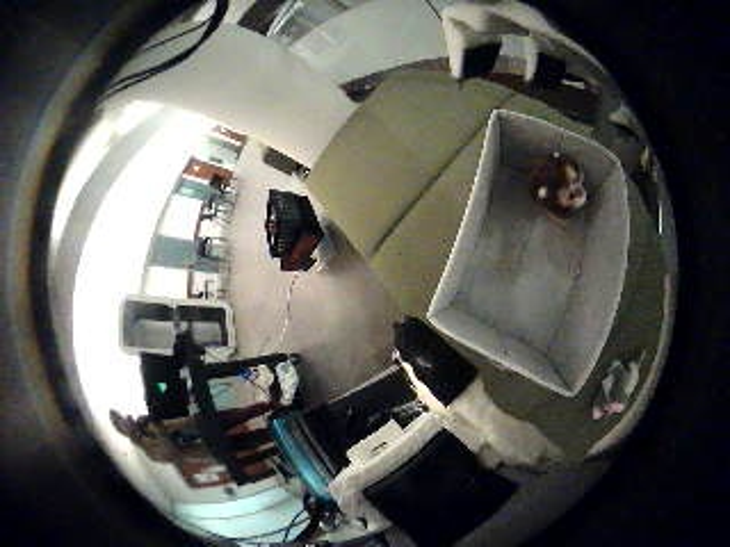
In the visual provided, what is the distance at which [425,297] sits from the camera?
1.261ft

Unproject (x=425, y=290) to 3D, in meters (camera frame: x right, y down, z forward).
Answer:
(0.148, 0.050, 0.387)

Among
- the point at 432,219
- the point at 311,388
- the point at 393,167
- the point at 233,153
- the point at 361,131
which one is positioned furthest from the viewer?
the point at 233,153

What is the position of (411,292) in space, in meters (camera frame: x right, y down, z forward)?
(0.121, 0.058, 0.408)

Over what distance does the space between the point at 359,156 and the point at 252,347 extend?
277.4 centimetres

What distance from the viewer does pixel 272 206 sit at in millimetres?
866

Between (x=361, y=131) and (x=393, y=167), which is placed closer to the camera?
(x=393, y=167)

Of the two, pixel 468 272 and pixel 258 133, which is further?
pixel 258 133

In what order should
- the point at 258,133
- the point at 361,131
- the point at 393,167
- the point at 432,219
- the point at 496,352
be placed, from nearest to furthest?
the point at 496,352, the point at 432,219, the point at 393,167, the point at 361,131, the point at 258,133

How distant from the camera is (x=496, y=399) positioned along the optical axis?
0.807ft

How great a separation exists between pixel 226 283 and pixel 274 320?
2.879m

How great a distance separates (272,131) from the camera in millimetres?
682

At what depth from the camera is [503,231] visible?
277 mm

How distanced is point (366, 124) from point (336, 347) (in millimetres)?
1311

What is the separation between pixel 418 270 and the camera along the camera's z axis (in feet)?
1.319

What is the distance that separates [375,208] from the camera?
49.8cm

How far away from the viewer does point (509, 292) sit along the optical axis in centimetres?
26.1

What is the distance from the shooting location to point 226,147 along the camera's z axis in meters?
4.092

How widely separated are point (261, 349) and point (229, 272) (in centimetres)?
255.7

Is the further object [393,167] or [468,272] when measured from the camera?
[393,167]

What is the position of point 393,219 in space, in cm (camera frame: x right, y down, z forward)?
(8.6, -13.7, 45.8)

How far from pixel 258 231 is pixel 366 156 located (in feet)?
8.142

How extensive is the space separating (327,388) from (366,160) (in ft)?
4.839
